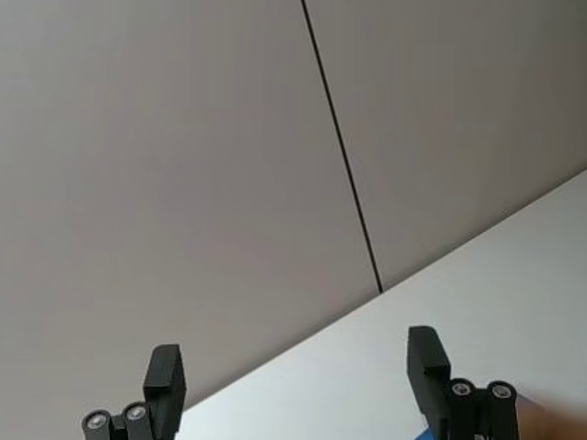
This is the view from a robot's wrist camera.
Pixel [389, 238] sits 61 cm from the camera.
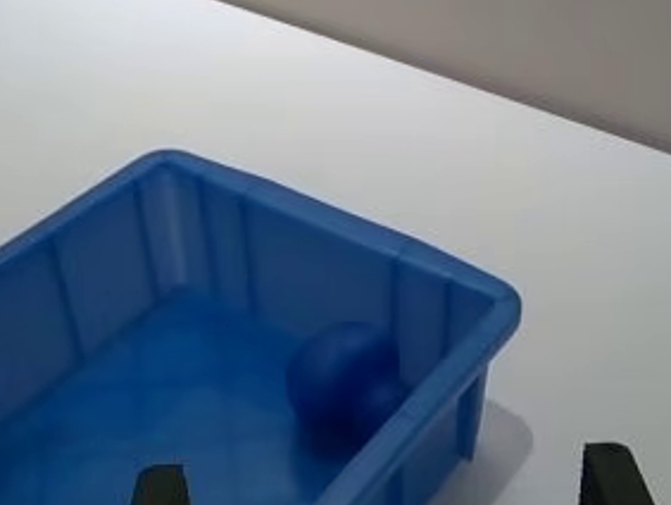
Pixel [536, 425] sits 37 cm from the camera.
